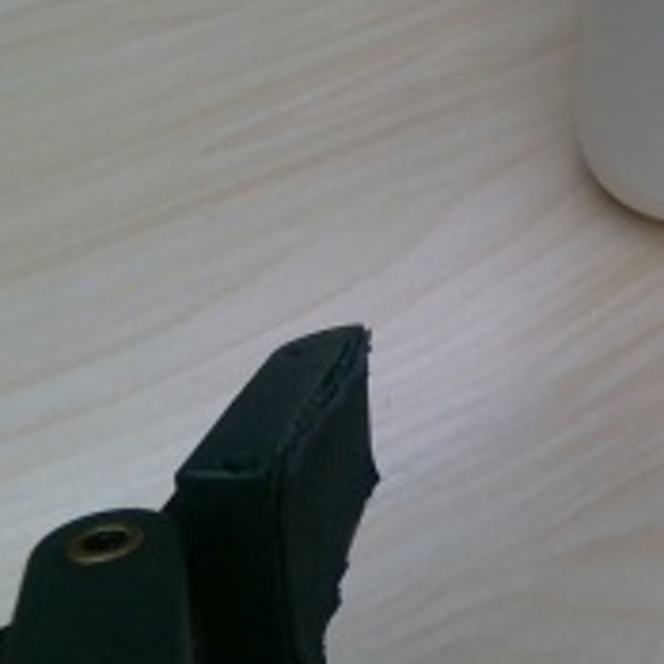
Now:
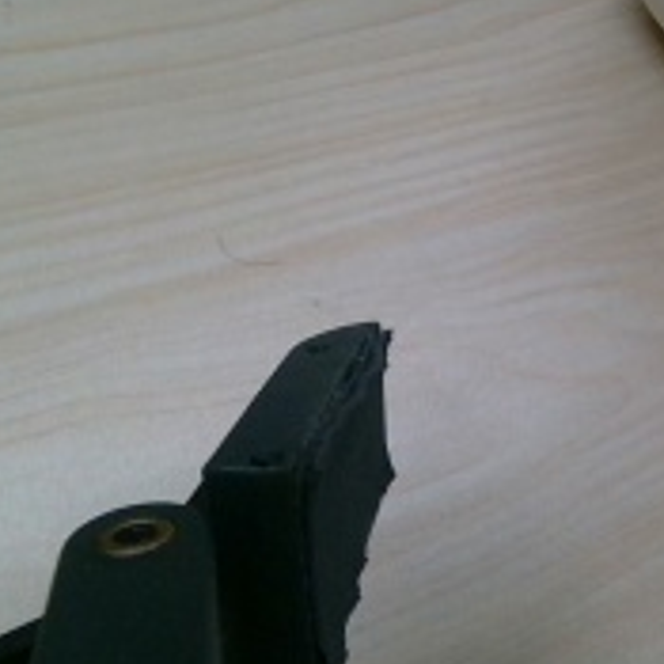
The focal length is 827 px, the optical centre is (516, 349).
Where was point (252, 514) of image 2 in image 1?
on the gripper
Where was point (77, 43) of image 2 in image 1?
[2, 391]
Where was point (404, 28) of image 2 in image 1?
[308, 323]
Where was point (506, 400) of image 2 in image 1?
out of view
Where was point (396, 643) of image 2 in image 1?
out of view
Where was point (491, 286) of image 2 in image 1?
[398, 620]
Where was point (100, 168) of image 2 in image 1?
[33, 537]
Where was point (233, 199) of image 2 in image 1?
hidden
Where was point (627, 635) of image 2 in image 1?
out of view
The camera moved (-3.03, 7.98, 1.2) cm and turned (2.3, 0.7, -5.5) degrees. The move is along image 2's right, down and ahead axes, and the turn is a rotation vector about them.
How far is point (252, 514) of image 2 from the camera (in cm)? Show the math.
Match in image 1: it moves with the camera, so can't triangulate
Estimated depth ≈ 7.1 cm
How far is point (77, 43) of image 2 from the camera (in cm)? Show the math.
Match in image 1: (2, 391)
Lens distortion: small
With the camera's turn undone = (2, 391) rotated by (-2.3, -0.7, 5.5) degrees = (-16, 374)
Disparity in y = 374 - 43 = 331 px
Pixels from centre = 374 - 349 = 25 px
Depth = (focal length * move down - pixels from centre * move ahead) / disparity = (827 * 7.98 - 25 * 1.2) / 331 = (6599.46 - 30) / 331 = 6569.46 / 331 = 19.8 cm
